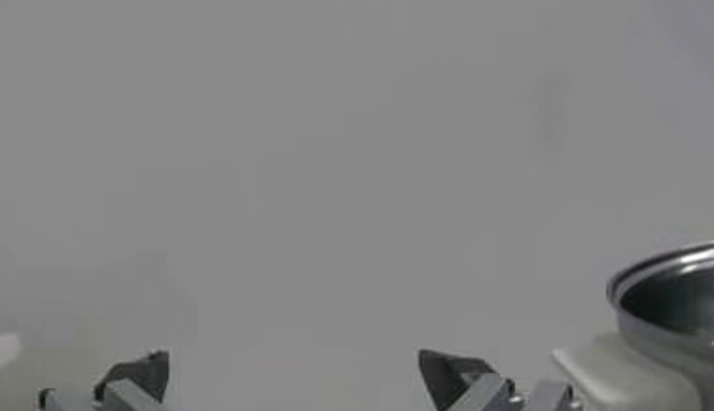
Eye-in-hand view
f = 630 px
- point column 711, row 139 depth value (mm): 668
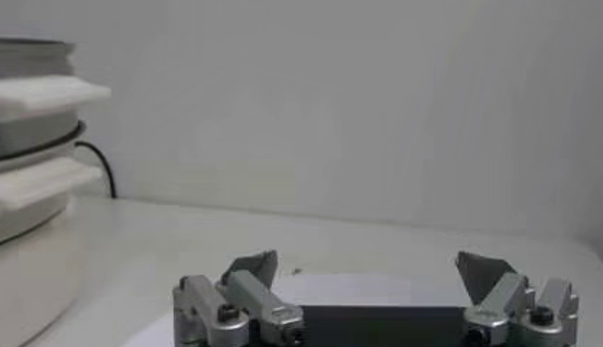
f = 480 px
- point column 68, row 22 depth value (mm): 662
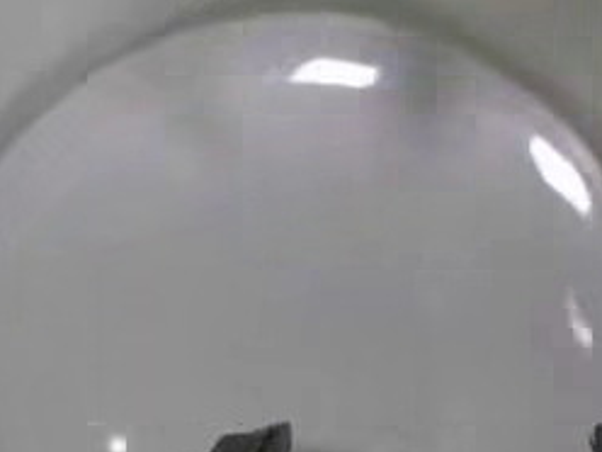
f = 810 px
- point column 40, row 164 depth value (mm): 337
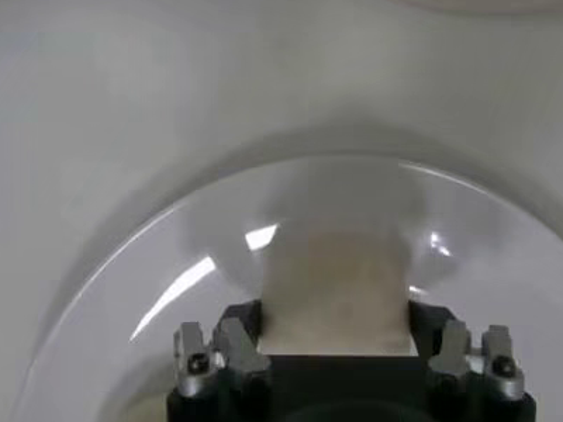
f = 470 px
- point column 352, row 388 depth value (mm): 152
